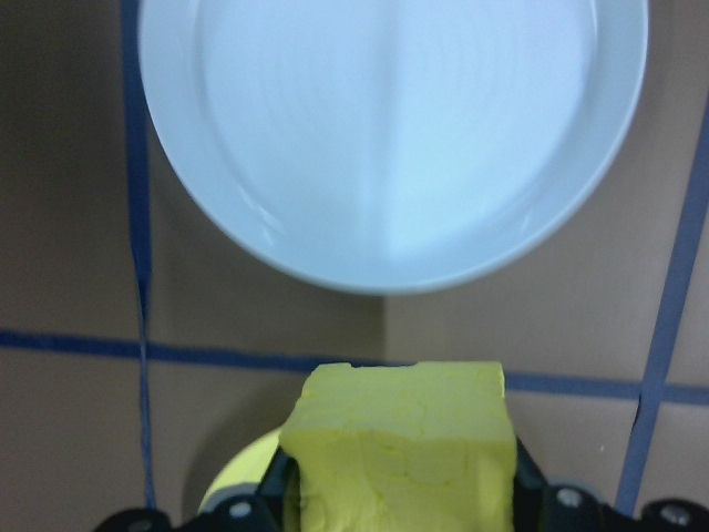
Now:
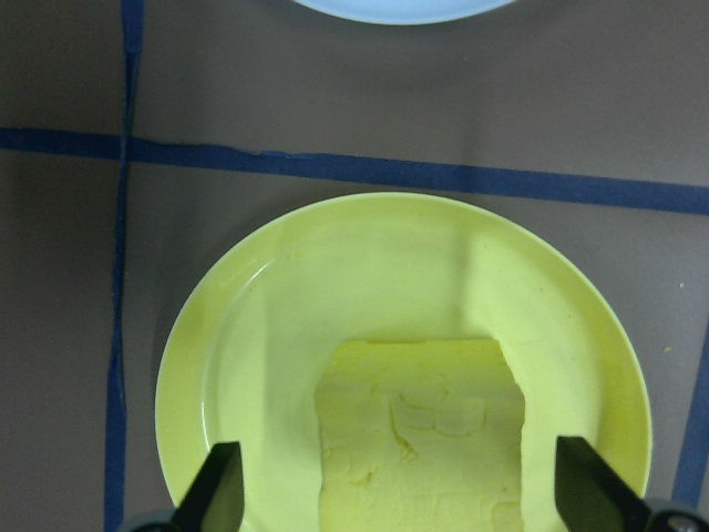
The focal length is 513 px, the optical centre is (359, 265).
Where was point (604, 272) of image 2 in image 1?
[542, 439]
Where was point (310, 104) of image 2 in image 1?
[302, 318]
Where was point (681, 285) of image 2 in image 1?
[602, 447]
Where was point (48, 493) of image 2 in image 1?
out of view
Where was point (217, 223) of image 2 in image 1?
[228, 407]
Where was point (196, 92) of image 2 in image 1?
[204, 308]
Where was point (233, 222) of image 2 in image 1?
[241, 406]
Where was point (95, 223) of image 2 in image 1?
[123, 406]
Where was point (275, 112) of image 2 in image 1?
[272, 324]
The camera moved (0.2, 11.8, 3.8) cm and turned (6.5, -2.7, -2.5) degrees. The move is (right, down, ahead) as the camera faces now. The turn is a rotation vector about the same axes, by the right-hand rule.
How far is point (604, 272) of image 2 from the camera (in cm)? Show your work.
Same point in image 1: (542, 439)
Lens distortion: small
With the camera's turn undone = (542, 439) rotated by (-6.5, 2.7, 2.5) degrees = (570, 520)
Disparity in y = 520 - 272 = 248 px
Pixels from centre = 520 - 265 = 255 px
Depth = (focal length * move down - pixels from centre * move ahead) / disparity = (513 * 11.8 - 255 * 3.8) / 248 = (6053.4 - 969) / 248 = 5084.4 / 248 = 20.5 cm
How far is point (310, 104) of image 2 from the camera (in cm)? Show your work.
Same point in image 1: (302, 318)
Lens distortion: small
With the camera's turn undone = (302, 318) rotated by (-6.5, 2.7, 2.5) degrees = (322, 375)
Disparity in y = 375 - 104 = 271 px
Pixels from centre = 375 - 265 = 110 px
Depth = (focal length * move down - pixels from centre * move ahead) / disparity = (513 * 11.8 - 110 * 3.8) / 271 = (6053.4 - 418) / 271 = 5635.4 / 271 = 20.8 cm
